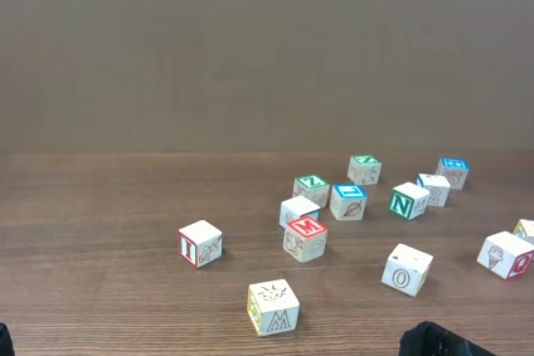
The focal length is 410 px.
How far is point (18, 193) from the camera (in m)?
0.511
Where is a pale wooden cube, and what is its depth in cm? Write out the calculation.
Pixel: (273, 306)
Edge pixels: (268, 282), (278, 332)
Size in pixels = √((278 - 268)² + (332 - 282)²) = 51 px
Physical size ≈ 3.8 cm
Depth = focal length · physical size / size in pixels = 410 · 3.8 / 51 = 30.5 cm
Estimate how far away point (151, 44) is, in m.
0.547
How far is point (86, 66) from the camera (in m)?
0.557
